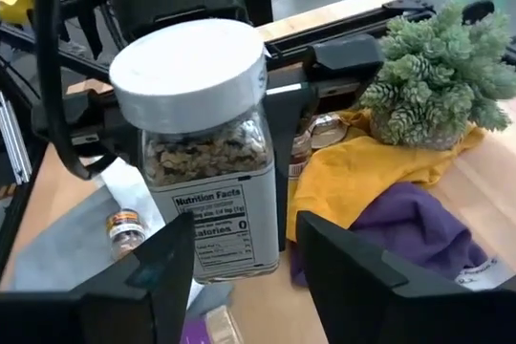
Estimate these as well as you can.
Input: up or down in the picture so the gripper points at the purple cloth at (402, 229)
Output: down
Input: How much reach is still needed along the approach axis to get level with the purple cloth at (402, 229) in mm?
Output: around 141 millimeters
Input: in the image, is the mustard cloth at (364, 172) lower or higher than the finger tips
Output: higher
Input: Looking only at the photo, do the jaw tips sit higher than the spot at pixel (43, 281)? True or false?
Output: true
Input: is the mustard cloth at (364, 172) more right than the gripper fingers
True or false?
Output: true
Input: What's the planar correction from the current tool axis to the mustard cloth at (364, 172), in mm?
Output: 137 millimeters to the right / 55 millimeters down
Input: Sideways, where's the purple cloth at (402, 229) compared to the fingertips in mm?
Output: 153 millimeters to the right
